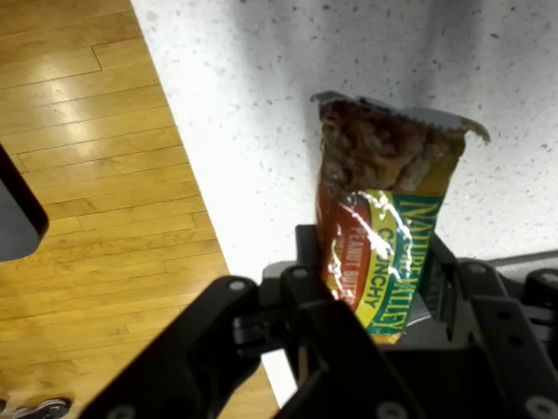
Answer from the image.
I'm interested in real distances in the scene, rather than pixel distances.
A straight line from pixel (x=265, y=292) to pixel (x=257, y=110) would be 3 inches long.
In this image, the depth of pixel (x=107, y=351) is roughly 70 inches.
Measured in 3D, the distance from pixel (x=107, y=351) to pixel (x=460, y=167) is 74 inches.
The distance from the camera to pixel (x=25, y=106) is 43 inches.
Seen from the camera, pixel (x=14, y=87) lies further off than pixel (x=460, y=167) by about 34 inches.
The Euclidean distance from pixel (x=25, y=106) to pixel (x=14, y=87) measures 2 inches.
